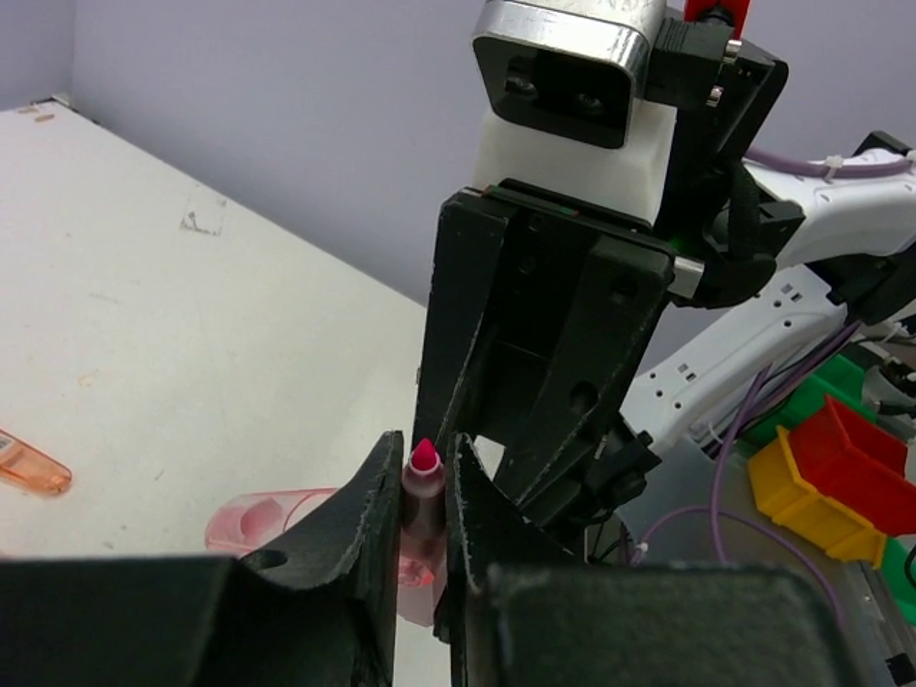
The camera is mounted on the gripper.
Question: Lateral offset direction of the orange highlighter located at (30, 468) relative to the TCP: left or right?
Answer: left

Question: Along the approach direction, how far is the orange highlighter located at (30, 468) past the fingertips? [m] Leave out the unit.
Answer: 0.113

